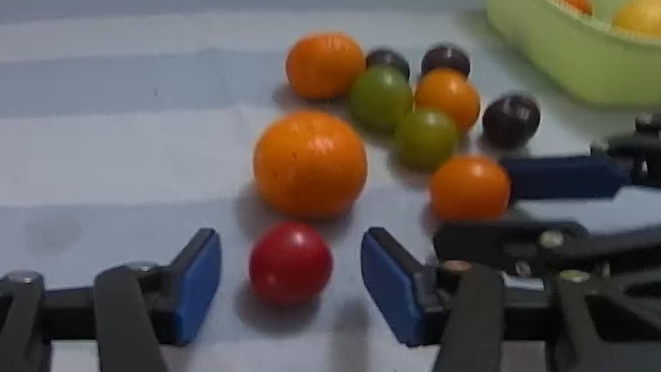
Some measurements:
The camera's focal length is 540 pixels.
<question>If fog creeps into the image from the bottom edge, which of the orange tomato located at (447, 98) or the red tomato located at (291, 263) is swallowed first?</question>
<answer>the red tomato</answer>
<question>If the camera had to face away from the orange tomato located at (447, 98), which way would it rotate, right or left?</question>
<answer>left</answer>
<question>Cutting a taut straight cable from the camera to each object, which object, the red tomato located at (291, 263) or the orange tomato located at (447, 98), gets the shorter cable?</question>
<answer>the red tomato</answer>
<question>Which edge of the image, left or right, should be trimmed inward to remove the orange tomato located at (447, 98) while keeping the red tomato located at (291, 263)?</question>
<answer>right</answer>
<question>When a scanner sweeps this picture from top to bottom, does it reach the orange tomato located at (447, 98) later than the red tomato located at (291, 263)?</question>
<answer>no</answer>
